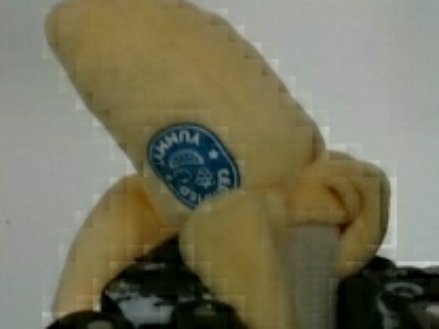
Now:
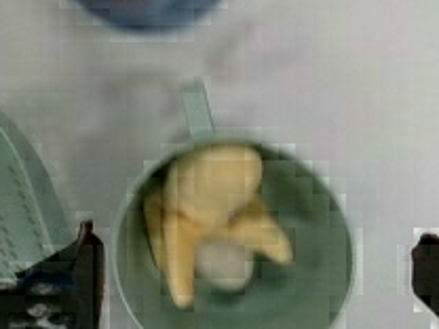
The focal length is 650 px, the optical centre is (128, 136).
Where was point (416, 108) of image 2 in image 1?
out of view
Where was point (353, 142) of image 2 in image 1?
out of view
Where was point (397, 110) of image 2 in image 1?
out of view
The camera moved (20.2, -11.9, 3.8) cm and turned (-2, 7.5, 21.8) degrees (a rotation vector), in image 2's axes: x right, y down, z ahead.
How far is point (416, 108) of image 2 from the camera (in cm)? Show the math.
Match in image 1: out of view, so can't triangulate
Depth by eye ≈ 41.0 cm
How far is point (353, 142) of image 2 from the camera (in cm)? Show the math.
Match in image 1: out of view, so can't triangulate
Depth by eye ≈ 40.6 cm
